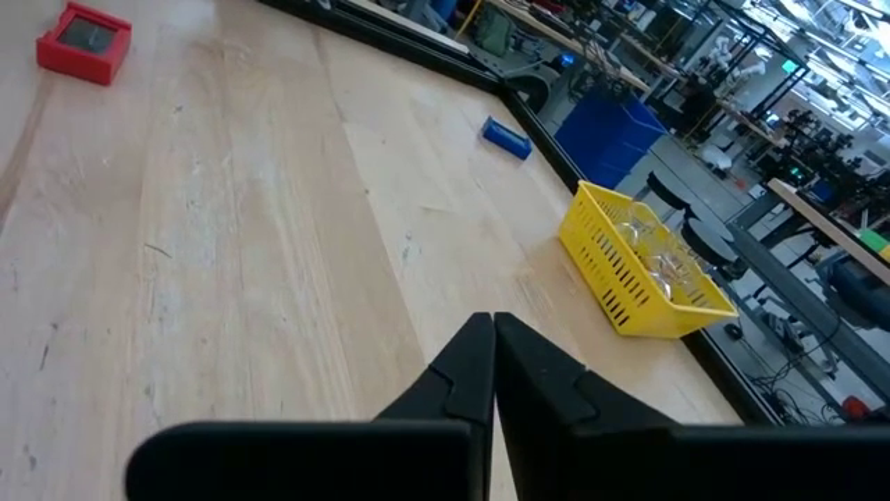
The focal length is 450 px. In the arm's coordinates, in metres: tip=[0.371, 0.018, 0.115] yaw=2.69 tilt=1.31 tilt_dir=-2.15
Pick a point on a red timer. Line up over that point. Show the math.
Red timer: at (81, 48)
Spot straight below the gripper: below the picture
Gap right in the picture ≈ -0.217 m
Gap up in the picture ≈ 0.211 m
Picture right, in the arm's axes = (cos(yaw), sin(yaw)) = (cos(2.69), sin(2.69)) = (-0.900, 0.436)
Picture up, in the arm's axes = (-sin(yaw), cos(yaw)) = (-0.436, -0.900)
Move = gap right * picture right + gap up * picture up = -0.217 * (-0.900, 0.436) + 0.211 * (-0.436, -0.900) = (0.103, -0.285) m
Target = tip + move = (0.371, 0.018) + (0.103, -0.285) = (0.474, -0.267) m
Distance to move = sqrt(0.103^2 + (-0.285)^2) = 0.303 m
Already lined up (within 0.02 m)? 0.303 >= 0.02, so no
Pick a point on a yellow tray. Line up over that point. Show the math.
Yellow tray: at (644, 313)
Spot straight below the gripper: below the picture
Gap right in the picture ≈ 0.208 m
Gap up in the picture ≈ 0.182 m
Picture right, in the arm's axes = (cos(yaw), sin(yaw)) = (cos(2.69), sin(2.69)) = (-0.900, 0.436)
Picture up, in the arm's axes = (-sin(yaw), cos(yaw)) = (-0.436, -0.900)
Move = gap right * picture right + gap up * picture up = 0.208 * (-0.900, 0.436) + 0.182 * (-0.436, -0.900) = (-0.267, -0.073) m
Target = tip + move = (0.371, 0.018) + (-0.267, -0.073) = (0.104, -0.055) m
Distance to move = sqrt((-0.267)^2 + (-0.073)^2) = 0.277 m
Already lined up (within 0.02 m)? 0.277 >= 0.02, so no
